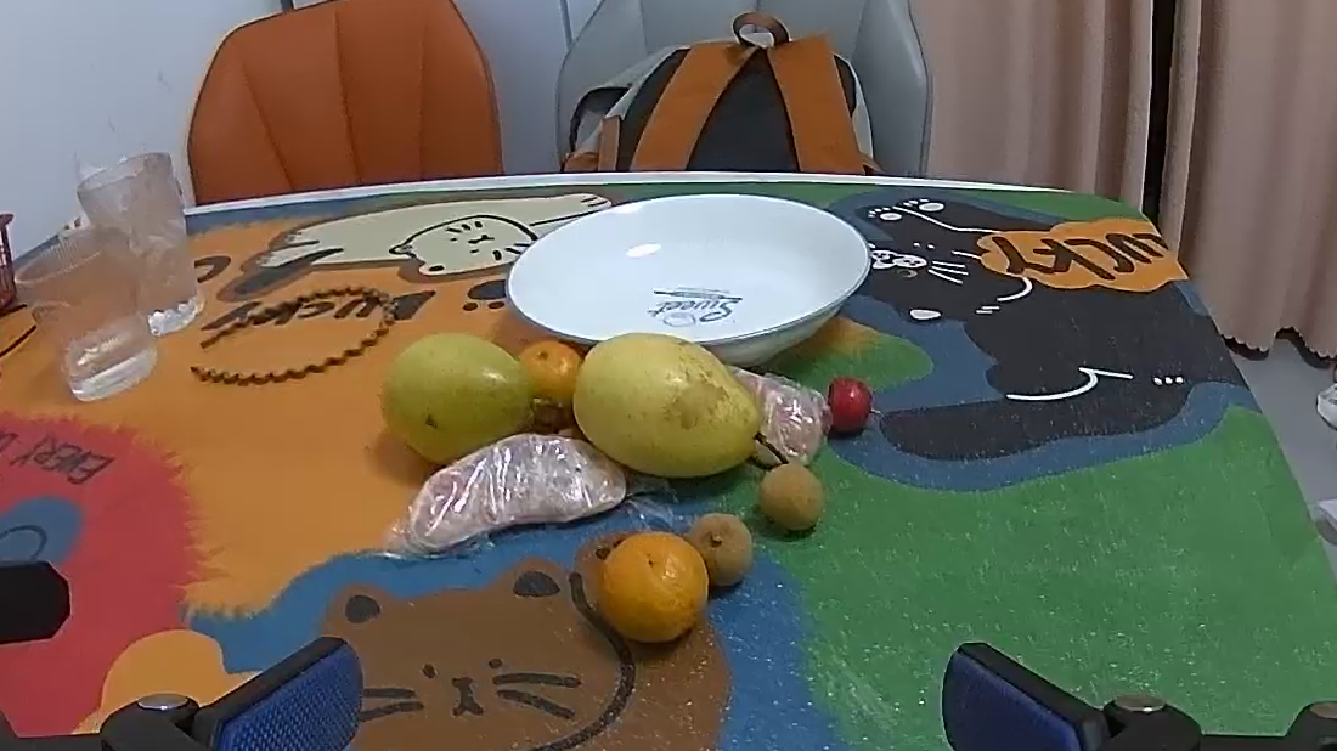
Question: The red berry is fixed in place; which horizontal direction should the plastic-wrapped pink fruit at (520, 497) be shifted to reach it?
Answer: right

Question: is the plastic-wrapped pink fruit at (520, 497) farther from the camera than the white plate at (697, 278) or closer? one word please
Answer: closer

Question: Using the red berry as the anchor, which vertical direction in the image is the white plate at (697, 278)? Answer up or down.
Answer: up

